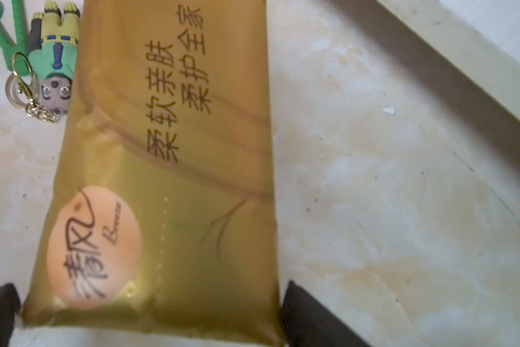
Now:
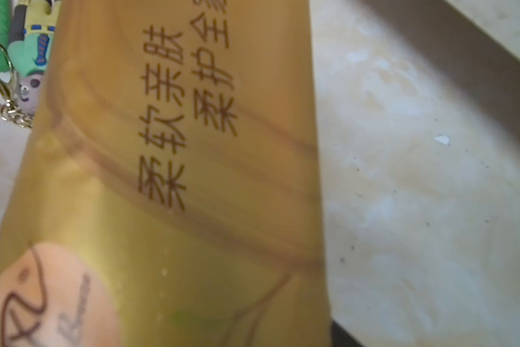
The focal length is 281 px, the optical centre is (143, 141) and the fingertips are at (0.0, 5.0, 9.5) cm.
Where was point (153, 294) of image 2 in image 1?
[160, 212]
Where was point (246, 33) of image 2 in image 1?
[217, 43]
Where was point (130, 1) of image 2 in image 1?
[132, 22]
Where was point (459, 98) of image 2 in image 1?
[403, 75]
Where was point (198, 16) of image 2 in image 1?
[183, 32]
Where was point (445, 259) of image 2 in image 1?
[389, 204]
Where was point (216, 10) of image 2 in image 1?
[196, 27]
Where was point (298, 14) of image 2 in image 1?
[256, 26]
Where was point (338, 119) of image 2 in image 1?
[304, 98]
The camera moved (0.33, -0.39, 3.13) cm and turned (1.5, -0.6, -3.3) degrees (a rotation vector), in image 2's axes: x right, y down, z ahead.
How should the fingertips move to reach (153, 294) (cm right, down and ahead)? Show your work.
In image 1: (160, 212)
Lens distortion: small
With the camera's turn undone = (160, 212) rotated by (-1.5, 0.6, 3.3) degrees = (159, 221)
Parallax in y = 221 - 294 = -73 px
Pixels from centre = 221 - 141 = 80 px
Depth = (focal length · move down - pixels from centre · move ahead) / parallax = (281 · (-0.39) - 80 · 3.13) / (-73) = (-109.59 - 250.4) / (-73) = -359.99 / (-73) = 4.9 cm
Right of the camera ≈ 0.2 cm
Down from the camera ≈ 2.5 cm
Offset = (right, down, depth) - fingertips = (0.2, 2.5, 4.9) - (0.0, 5.0, 9.5) = (0.2, -2.5, -4.6) cm
Between the fingers? no
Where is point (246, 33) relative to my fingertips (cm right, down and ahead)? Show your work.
In image 1: (217, 43)
Lens distortion: small
With the camera's turn undone = (217, 43) rotated by (-1.5, 0.6, 3.3) degrees = (225, 55)
Parallax in y = 55 - 33 = 22 px
Pixels from centre = 55 - 141 = -86 px
Depth = (focal length · move down - pixels from centre · move ahead) / parallax = (281 · (-0.39) - (-86) · 3.13) / 22 = (-109.59 - (-269.18)) / 22 = 159.59 / 22 = 7.3 cm
Right of the camera ≈ 2.6 cm
Down from the camera ≈ -2.6 cm
Offset = (right, down, depth) - fingertips = (2.6, -2.6, 7.3) - (0.0, 5.0, 9.5) = (2.6, -7.6, -2.2) cm
Between the fingers? no
